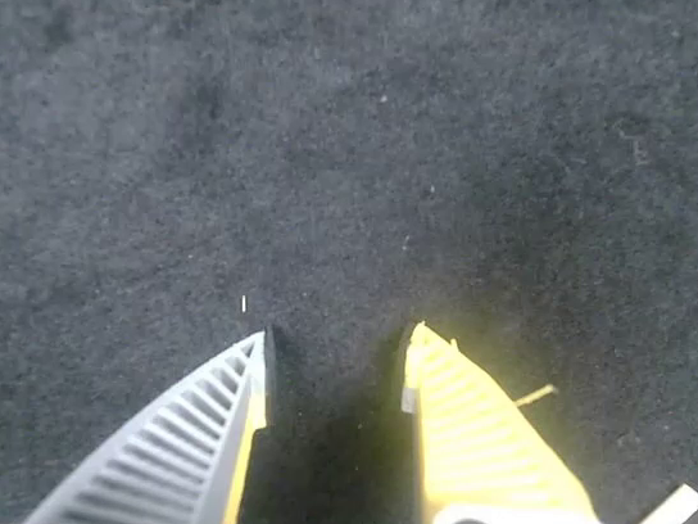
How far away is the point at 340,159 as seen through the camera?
0.382ft

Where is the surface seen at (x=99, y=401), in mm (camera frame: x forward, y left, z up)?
(122, 53, -29)

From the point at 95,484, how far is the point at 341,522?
2.73 inches

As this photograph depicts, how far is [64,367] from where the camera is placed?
0.119 metres

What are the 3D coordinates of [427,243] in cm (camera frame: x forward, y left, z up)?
(12.3, -1.7, 0.4)

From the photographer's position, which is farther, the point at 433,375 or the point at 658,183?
the point at 658,183

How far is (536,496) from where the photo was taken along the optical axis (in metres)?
0.080

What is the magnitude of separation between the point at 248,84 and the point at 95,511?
0.077m

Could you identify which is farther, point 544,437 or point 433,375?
point 544,437

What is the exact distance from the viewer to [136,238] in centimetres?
11.5

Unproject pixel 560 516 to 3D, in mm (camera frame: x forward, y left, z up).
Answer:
(74, -27, -32)

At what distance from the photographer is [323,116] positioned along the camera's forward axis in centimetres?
11.4

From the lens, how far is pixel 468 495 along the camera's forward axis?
0.080 metres

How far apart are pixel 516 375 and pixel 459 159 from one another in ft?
0.166

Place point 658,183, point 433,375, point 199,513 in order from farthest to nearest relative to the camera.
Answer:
1. point 658,183
2. point 433,375
3. point 199,513

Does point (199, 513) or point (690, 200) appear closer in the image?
point (199, 513)

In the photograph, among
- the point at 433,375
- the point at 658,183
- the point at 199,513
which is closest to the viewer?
the point at 199,513

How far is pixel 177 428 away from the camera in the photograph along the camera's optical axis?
3.73 inches

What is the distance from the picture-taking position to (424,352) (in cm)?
11.1

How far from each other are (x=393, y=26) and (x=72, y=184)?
6.8cm

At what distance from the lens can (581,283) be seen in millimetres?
130

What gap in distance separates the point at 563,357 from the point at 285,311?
6.4cm

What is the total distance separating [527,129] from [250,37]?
58 millimetres
